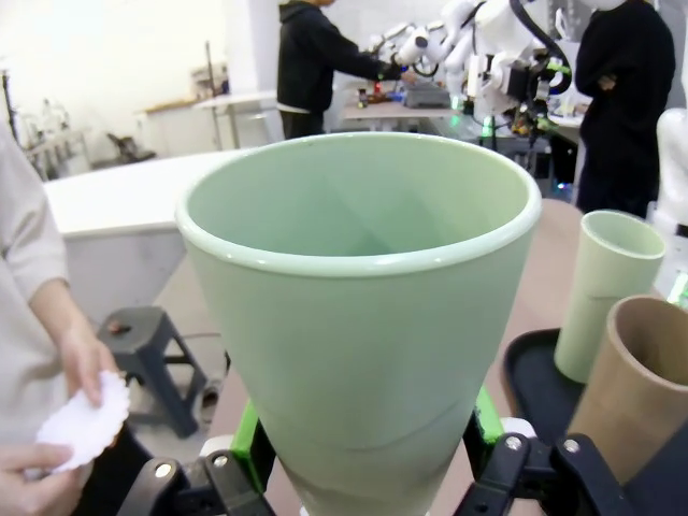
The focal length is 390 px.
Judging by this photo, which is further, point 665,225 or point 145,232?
point 145,232

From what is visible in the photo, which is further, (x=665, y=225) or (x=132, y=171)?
(x=132, y=171)

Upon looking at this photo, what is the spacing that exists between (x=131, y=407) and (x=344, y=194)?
159.5 centimetres

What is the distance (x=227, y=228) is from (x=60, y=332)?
359 millimetres

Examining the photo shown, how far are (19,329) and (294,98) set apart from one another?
1718 millimetres

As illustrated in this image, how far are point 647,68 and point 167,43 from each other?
4.443m

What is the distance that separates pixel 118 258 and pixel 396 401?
1429 millimetres

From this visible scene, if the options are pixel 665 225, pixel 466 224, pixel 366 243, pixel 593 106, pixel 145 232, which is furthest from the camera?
pixel 593 106

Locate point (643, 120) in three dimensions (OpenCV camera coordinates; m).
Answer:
(0.949, -0.451, 0.909)

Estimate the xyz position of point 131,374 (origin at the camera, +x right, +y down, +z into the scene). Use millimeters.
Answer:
(-791, 415, 1300)

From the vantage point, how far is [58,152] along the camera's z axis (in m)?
3.837

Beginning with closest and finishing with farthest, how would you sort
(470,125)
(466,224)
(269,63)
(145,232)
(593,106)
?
(466,224), (145,232), (593,106), (470,125), (269,63)

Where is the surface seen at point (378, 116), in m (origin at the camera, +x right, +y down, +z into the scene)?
(0.173, -0.677, 1.707)

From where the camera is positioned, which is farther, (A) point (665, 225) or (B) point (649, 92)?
(B) point (649, 92)

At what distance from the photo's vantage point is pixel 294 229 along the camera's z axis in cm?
11.8

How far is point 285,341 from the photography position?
63mm

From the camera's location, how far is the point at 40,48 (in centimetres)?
323.5

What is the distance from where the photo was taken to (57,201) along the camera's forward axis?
3.553 ft

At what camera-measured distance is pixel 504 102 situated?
63.9cm

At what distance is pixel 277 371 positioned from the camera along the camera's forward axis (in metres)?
0.070

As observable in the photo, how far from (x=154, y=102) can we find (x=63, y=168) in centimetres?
145.5

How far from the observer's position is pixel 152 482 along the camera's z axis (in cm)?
7.9

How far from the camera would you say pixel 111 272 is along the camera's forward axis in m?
1.285
